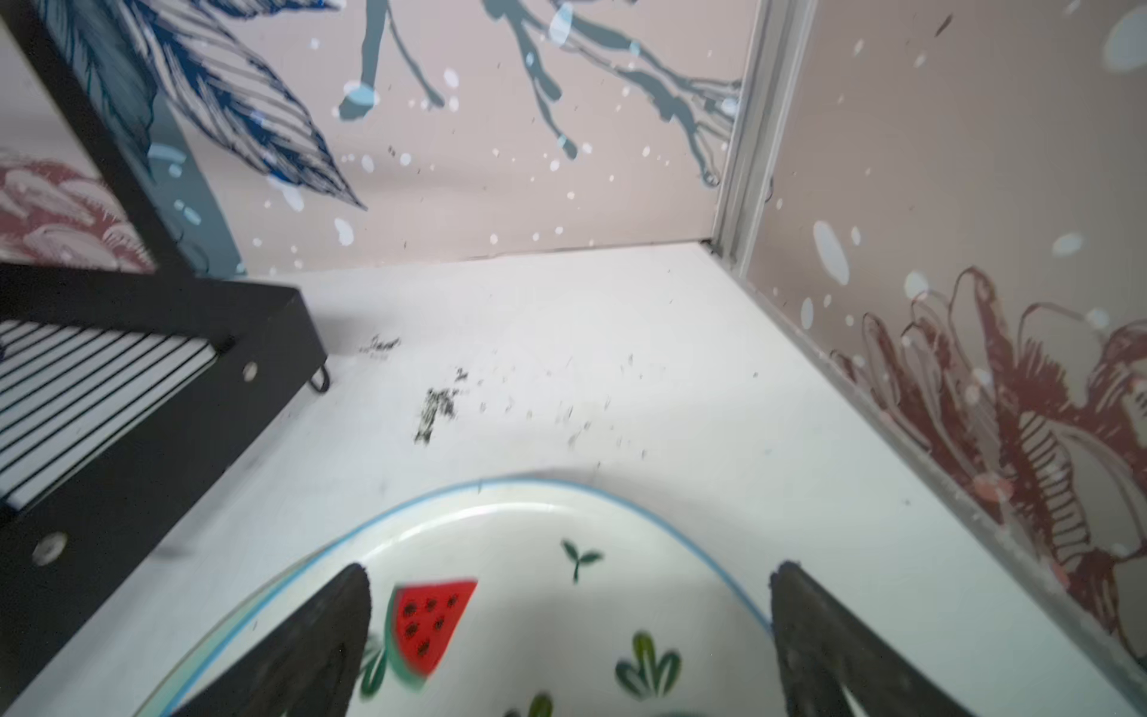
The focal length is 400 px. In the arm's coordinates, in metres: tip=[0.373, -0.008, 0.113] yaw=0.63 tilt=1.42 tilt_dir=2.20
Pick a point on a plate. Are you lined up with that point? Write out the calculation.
Plate: at (547, 603)
Spot straight below the gripper: (568, 699)
Error right in the image ≈ -0.009 m
Error up in the image ≈ 0.027 m
Image right, in the arm's axes = (cos(yaw), sin(yaw)) = (cos(0.63), sin(0.63)) = (0.808, 0.589)
Image up, in the arm's axes = (-sin(yaw), cos(yaw)) = (-0.589, 0.808)
Move = error right × image right + error up × image up = -0.009 × (0.808, 0.589) + 0.027 × (-0.589, 0.808) = (-0.023, 0.017) m
New position = tip + move = (0.373, -0.008) + (-0.023, 0.017) = (0.350, 0.009) m
Distance to move = √((-0.023)² + 0.017²) = 0.029 m
Lined up (within 0.02 m)? 0.029 ≥ 0.02, so no
